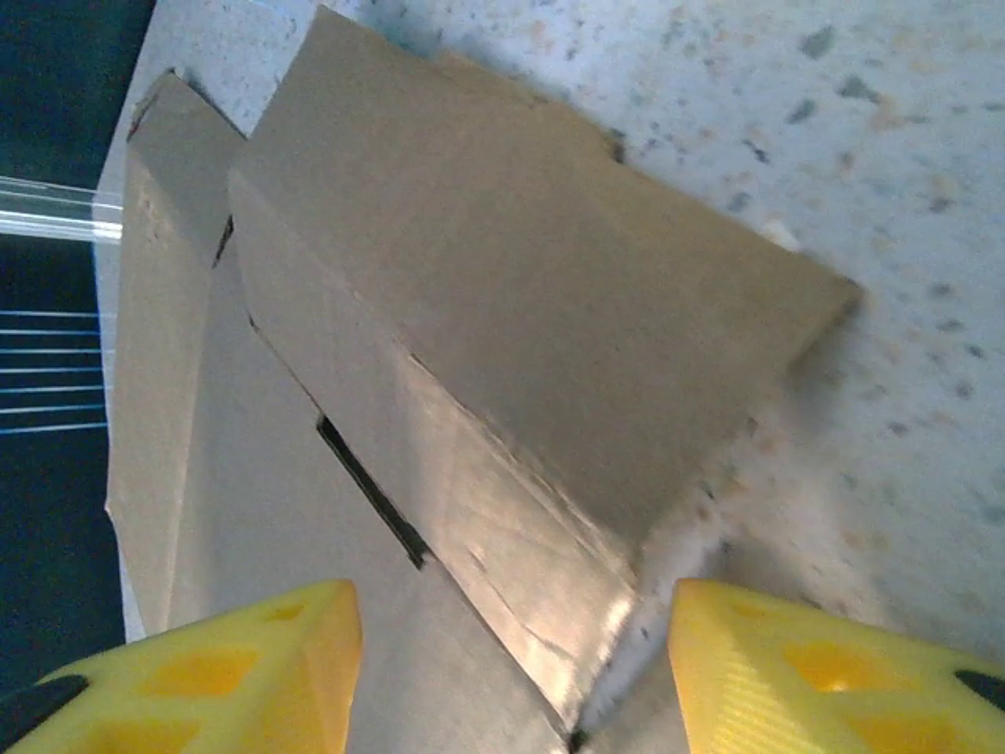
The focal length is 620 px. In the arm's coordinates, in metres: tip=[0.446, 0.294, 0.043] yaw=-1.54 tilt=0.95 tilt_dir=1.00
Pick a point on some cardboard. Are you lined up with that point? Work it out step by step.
Cardboard: at (528, 330)
Spot straight below the gripper: (600, 584)
Error right in the picture ≈ -0.012 m
Error up in the picture ≈ 0.044 m
Picture right, in the arm's axes = (cos(yaw), sin(yaw)) = (cos(-1.54), sin(-1.54)) = (0.031, -1.000)
Picture up, in the arm's axes = (-sin(yaw), cos(yaw)) = (1.000, 0.031)
Move = error right × picture right + error up × picture up = -0.012 × (0.031, -1.000) + 0.044 × (1.000, 0.031) = (0.044, 0.013) m
Target = tip + move = (0.446, 0.294) + (0.044, 0.013) = (0.490, 0.307) m
Length of the move = √(0.044² + 0.013²) = 0.046 m
Lined up (within 0.02 m)? 0.046 ≥ 0.02, so no
